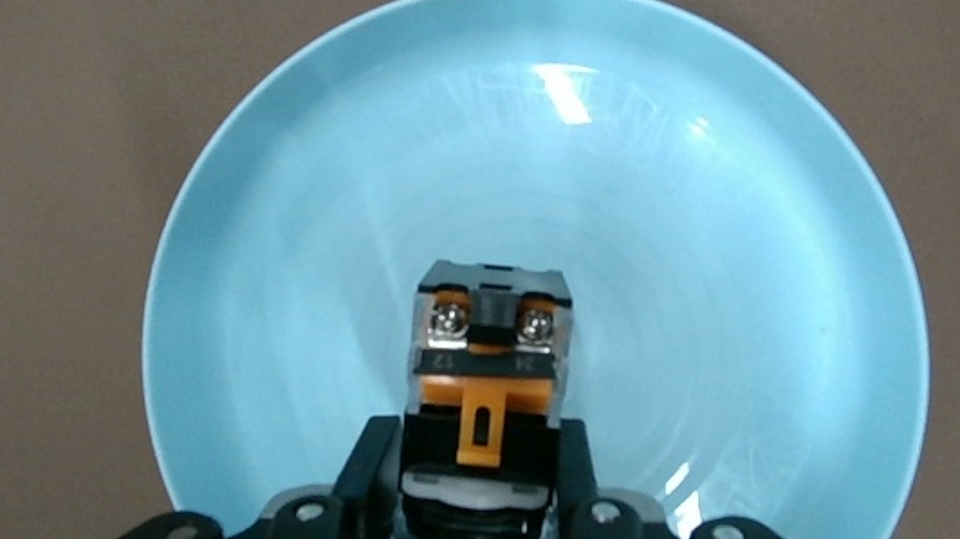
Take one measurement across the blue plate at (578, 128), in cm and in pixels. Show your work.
True size ≈ 17.6 cm
Opposite edges: (163, 235), (921, 303)
Size in pixels = √((921 - 163)² + (303 - 235)²) = 761 px
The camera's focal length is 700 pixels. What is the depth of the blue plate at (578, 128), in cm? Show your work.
Distance from the camera = focal length × true size / size in pixels = 700 × 17.6 / 761 = 16.2 cm
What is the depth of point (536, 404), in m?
0.132
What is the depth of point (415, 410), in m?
0.134
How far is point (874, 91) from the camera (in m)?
0.173
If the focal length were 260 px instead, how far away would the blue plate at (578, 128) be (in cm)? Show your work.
Distance from the camera = focal length × true size / size in pixels = 260 × 17.6 / 761 = 6.0 cm
